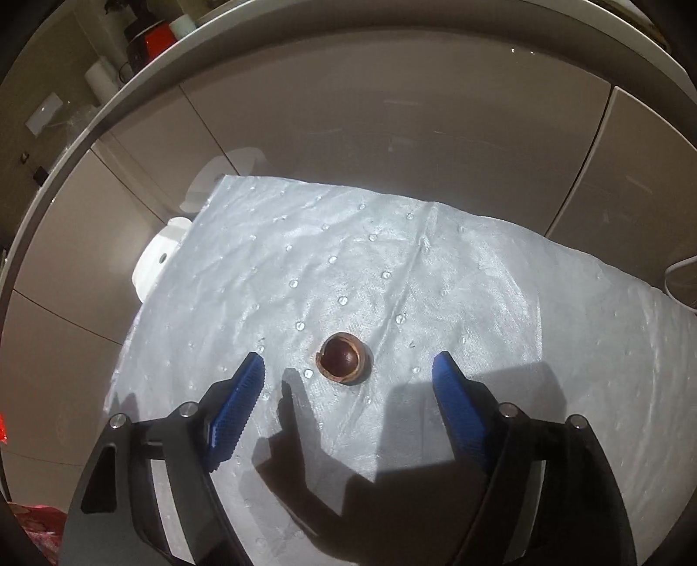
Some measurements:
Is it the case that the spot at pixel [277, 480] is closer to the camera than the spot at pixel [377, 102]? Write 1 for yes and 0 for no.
1
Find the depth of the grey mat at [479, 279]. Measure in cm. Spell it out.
fourteen centimetres
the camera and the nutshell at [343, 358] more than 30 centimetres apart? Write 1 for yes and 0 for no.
0
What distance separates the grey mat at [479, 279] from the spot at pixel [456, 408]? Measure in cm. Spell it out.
eight centimetres
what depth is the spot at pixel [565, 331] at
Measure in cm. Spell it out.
eleven centimetres
